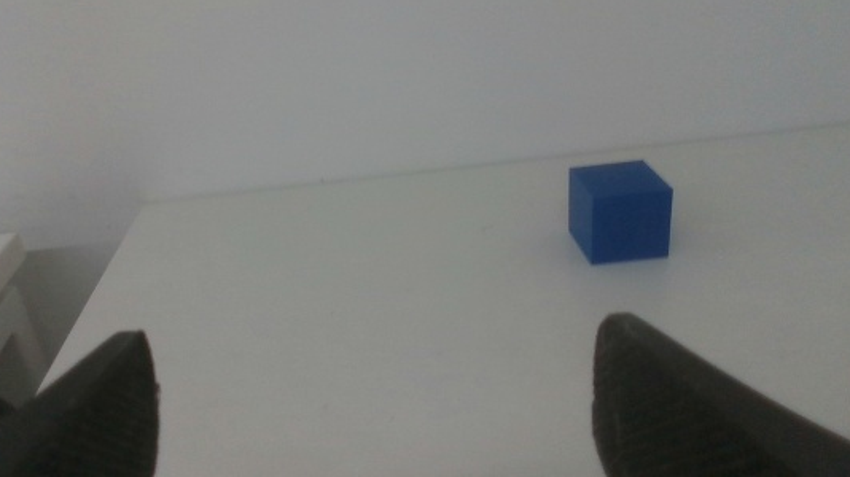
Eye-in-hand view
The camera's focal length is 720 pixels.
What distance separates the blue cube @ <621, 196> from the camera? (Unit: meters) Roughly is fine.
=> In camera coordinates, the blue cube @ <621, 196> has a depth of 0.46 meters.
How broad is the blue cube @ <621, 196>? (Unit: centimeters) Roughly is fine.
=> From the image, the width of the blue cube @ <621, 196> is estimated at 7 centimeters.
